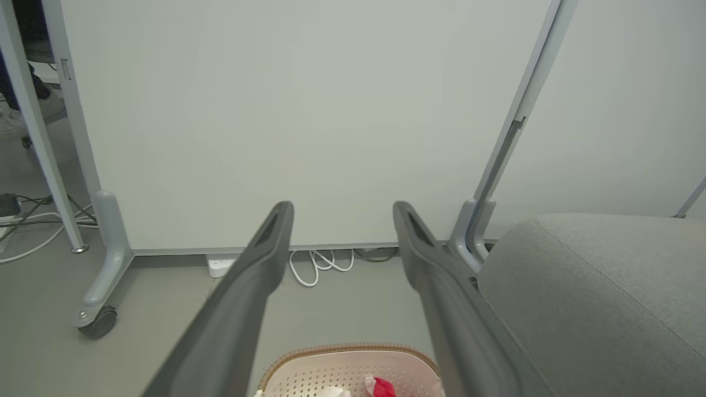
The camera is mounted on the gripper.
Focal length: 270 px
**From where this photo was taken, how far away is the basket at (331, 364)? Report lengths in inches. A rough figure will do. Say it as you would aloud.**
eighteen inches

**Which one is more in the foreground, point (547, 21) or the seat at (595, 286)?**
the seat at (595, 286)

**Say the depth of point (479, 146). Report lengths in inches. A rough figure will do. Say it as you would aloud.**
thirty inches

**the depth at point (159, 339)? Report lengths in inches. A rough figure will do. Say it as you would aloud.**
twenty-two inches

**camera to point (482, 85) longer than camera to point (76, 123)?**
yes

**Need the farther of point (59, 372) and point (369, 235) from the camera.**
point (369, 235)

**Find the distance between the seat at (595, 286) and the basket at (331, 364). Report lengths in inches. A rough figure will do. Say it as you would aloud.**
eighteen inches

